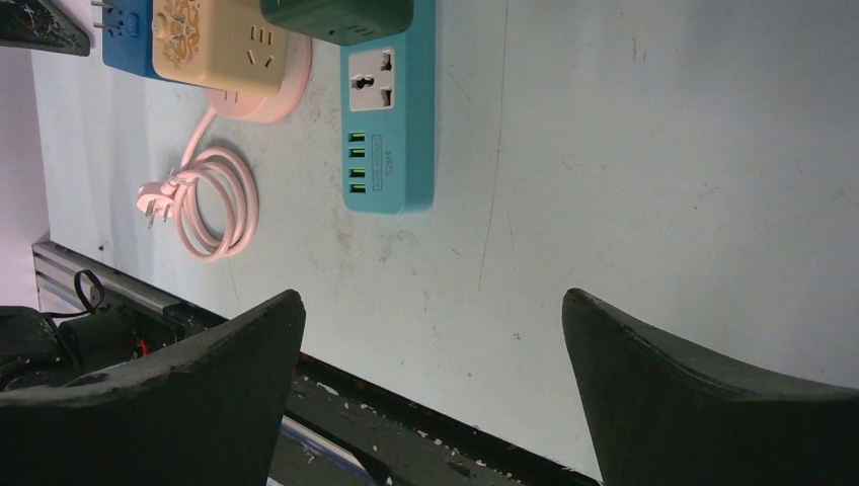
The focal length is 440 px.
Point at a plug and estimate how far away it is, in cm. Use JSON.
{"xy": [156, 192], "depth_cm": 40.0}
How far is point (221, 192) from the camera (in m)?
0.376
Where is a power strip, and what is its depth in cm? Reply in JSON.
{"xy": [386, 65], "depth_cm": 25.0}
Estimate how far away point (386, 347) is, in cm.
31.6
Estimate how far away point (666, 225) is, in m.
0.211
